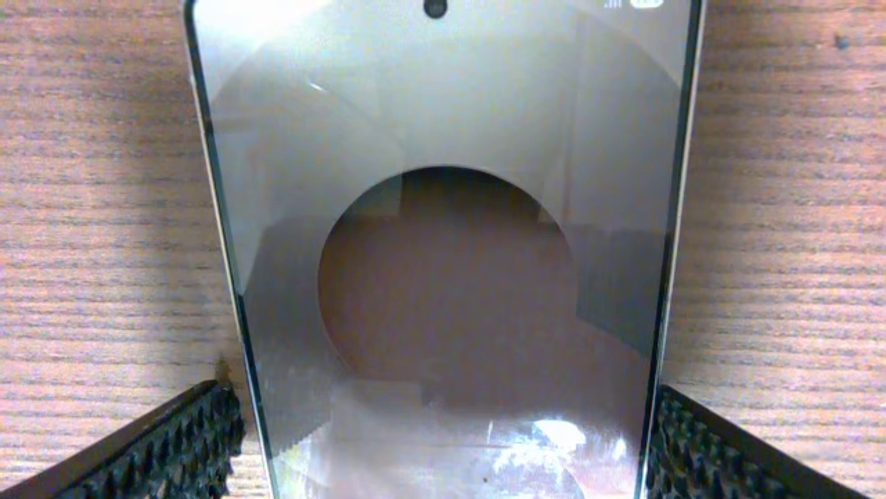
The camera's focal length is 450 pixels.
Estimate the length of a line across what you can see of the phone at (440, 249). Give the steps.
True size ≈ 7.8 cm
Edge pixels: (224, 249), (674, 249)
Apparent size = 674 - 224 = 450 px
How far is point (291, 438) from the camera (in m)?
0.093
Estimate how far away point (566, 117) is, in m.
0.069
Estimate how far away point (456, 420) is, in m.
0.091
